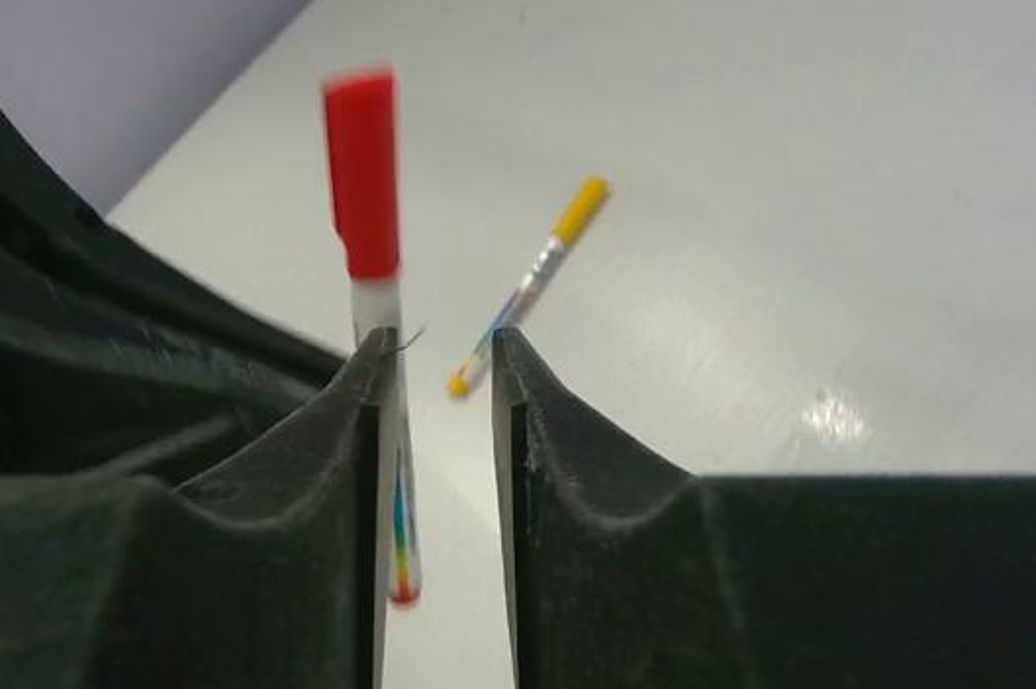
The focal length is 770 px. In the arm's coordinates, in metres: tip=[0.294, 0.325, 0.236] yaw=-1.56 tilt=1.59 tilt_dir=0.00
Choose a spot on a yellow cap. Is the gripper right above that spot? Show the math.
Yellow cap: at (588, 198)
Where the gripper would land: (688, 620)
Gap right in the image ≈ -0.009 m
Gap up in the image ≈ 0.213 m
Image right, in the arm's axes = (cos(yaw), sin(yaw)) = (cos(-1.56), sin(-1.56)) = (0.011, -1.000)
Image up, in the arm's axes = (-sin(yaw), cos(yaw)) = (1.000, 0.011)
Move = gap right × image right + gap up × image up = -0.009 × (0.011, -1.000) + 0.213 × (1.000, 0.011) = (0.213, 0.011) m
Goal = tip + move = (0.294, 0.325) + (0.213, 0.011) = (0.507, 0.336) m
Distance to move = √(0.213² + 0.011²) = 0.213 m
Lined up (within 0.02 m)? 0.213 ≥ 0.02, so no
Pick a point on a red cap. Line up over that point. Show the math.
Red cap: at (357, 100)
Where the gripper would land: (688, 620)
Gap right in the image ≈ 0.004 m
Gap up in the image ≈ 0.024 m
Image right, in the arm's axes = (cos(yaw), sin(yaw)) = (cos(-1.56), sin(-1.56)) = (0.011, -1.000)
Image up, in the arm's axes = (-sin(yaw), cos(yaw)) = (1.000, 0.011)
Move = gap right × image right + gap up × image up = 0.004 × (0.011, -1.000) + 0.024 × (1.000, 0.011) = (0.024, -0.004) m
Goal = tip + move = (0.294, 0.325) + (0.024, -0.004) = (0.318, 0.321) m
Distance to move = √(0.024² + (-0.004)²) = 0.024 m
Lined up before moving (within 0.02 m)? 0.024 ≥ 0.02, so no
